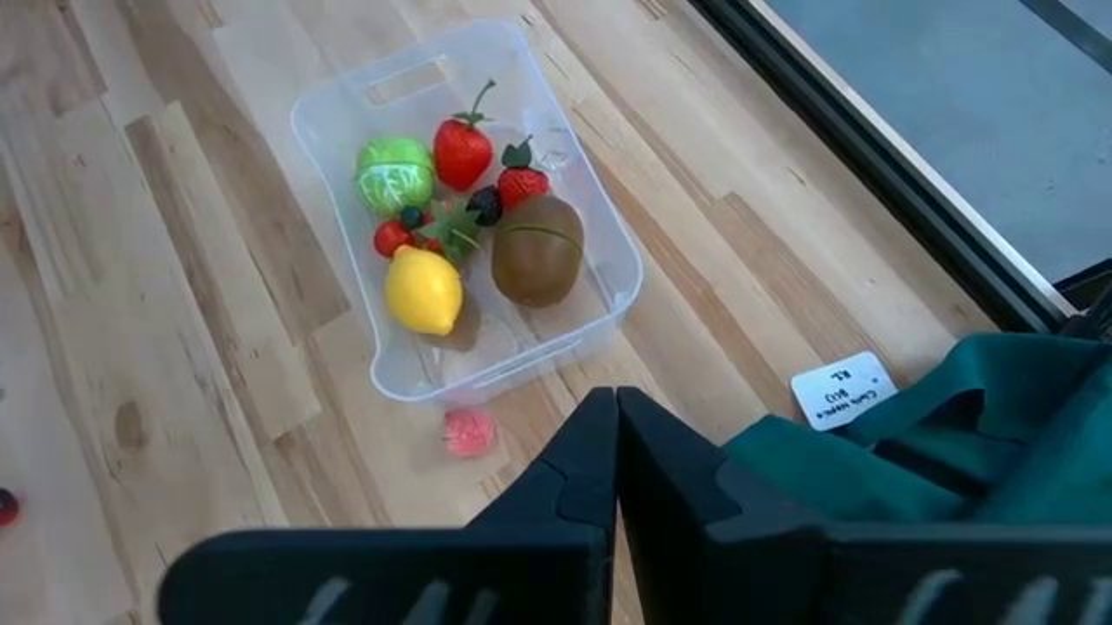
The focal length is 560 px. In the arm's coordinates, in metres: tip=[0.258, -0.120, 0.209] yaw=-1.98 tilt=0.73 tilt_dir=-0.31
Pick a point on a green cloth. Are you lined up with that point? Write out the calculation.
Green cloth: at (973, 433)
Going straight down, the gripper lands at: (613, 489)
Offset right in the picture ≈ 0.203 m
Offset up in the picture ≈ 0.029 m
Picture right, in the arm's axes = (cos(yaw), sin(yaw)) = (cos(-1.98), sin(-1.98)) = (-0.398, -0.917)
Picture up, in the arm's axes = (-sin(yaw), cos(yaw)) = (0.917, -0.398)
Move = offset right · picture right + offset up · picture up = 0.203 · (-0.398, -0.917) + 0.029 · (0.917, -0.398) = (-0.054, -0.198) m
Target = tip + move = (0.258, -0.120) + (-0.054, -0.198) = (0.204, -0.318) m
Distance to move = √((-0.054)² + (-0.198)²) = 0.205 m
Lined up (within 0.02 m)? 0.205 ≥ 0.02, so no
